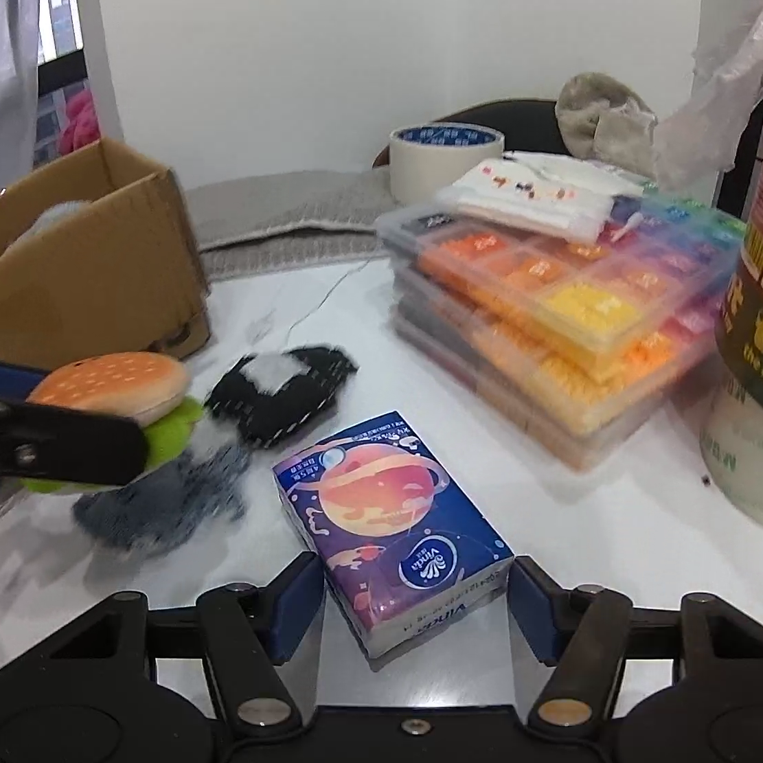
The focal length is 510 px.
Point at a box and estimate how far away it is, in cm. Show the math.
Location: (407, 551)
Opposite edges: (325, 563), (460, 489)
Apparent size = sqrt((460 - 325)**2 + (563 - 489)**2) = 154 px
Physical size ~ 4.4 cm
Distance = focal length * physical size / apparent size = 510 * 4.4 / 154 = 14.6 cm
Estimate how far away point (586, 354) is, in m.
0.16
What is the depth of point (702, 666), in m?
0.06
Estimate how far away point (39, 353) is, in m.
0.17
